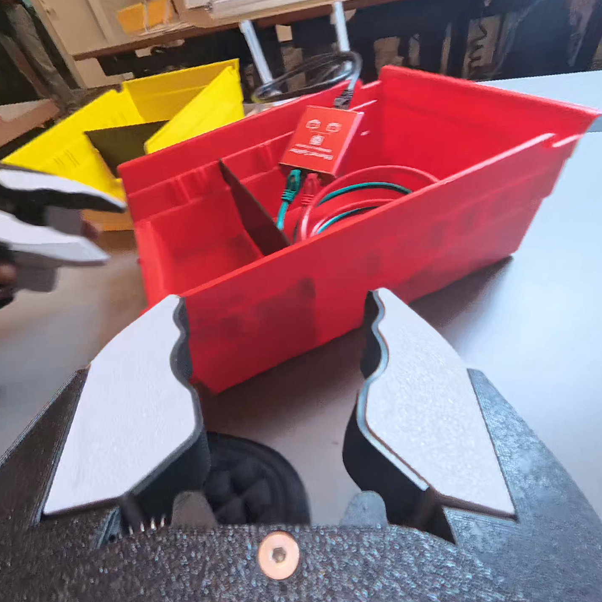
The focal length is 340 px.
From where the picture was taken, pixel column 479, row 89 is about 10.6 inches away.
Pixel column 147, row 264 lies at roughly 10.4 inches from the camera.
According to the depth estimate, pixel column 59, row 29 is 178.9 inches from the camera.
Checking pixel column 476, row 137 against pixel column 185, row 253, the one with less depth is pixel column 476, row 137.
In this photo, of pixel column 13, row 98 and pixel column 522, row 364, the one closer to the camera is pixel column 522, row 364.
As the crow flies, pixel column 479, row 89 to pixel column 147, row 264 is 11.2 inches.
